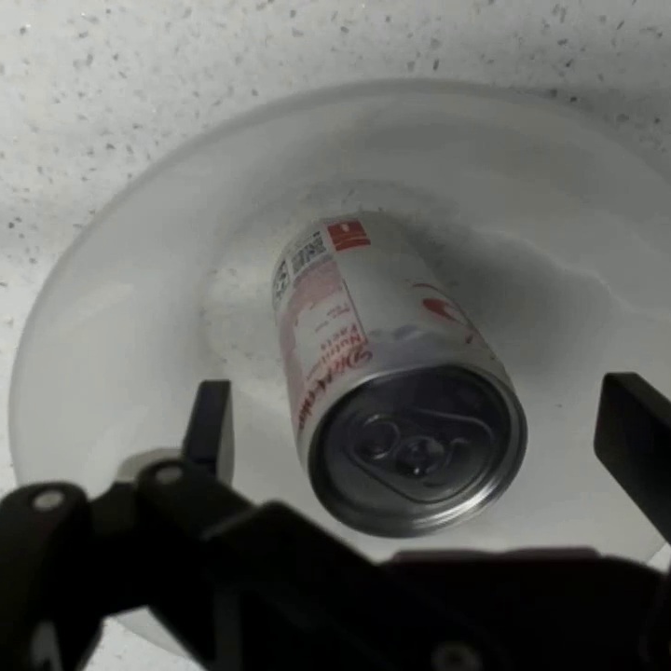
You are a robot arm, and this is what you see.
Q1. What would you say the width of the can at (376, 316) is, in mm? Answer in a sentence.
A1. The breadth of the can at (376, 316) is about 51 mm.

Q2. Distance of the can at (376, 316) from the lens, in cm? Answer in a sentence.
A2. From where the picture was taken, the can at (376, 316) is about 17.4 cm away.

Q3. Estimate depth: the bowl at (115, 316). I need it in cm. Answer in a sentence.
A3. The bowl at (115, 316) appears at a camera distance of 19.6 cm.

